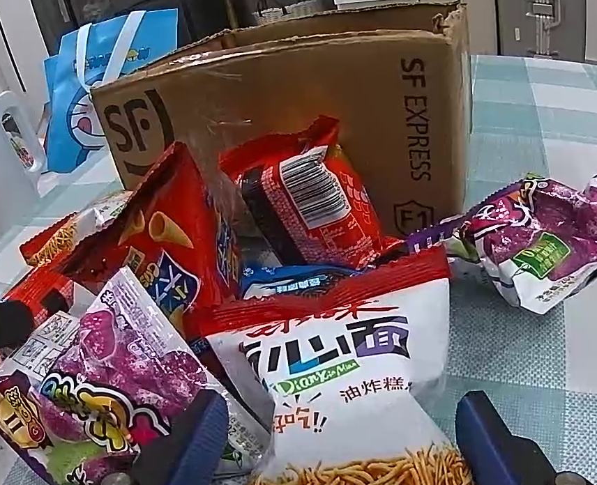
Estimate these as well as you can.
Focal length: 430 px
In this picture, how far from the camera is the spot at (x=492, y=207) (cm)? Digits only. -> 15.2
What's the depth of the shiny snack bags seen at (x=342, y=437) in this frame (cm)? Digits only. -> 8.8
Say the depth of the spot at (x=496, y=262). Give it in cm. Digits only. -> 13.5
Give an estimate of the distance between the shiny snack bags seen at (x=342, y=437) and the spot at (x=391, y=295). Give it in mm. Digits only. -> 47
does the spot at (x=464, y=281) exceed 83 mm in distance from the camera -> yes
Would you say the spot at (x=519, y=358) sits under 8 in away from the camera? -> yes
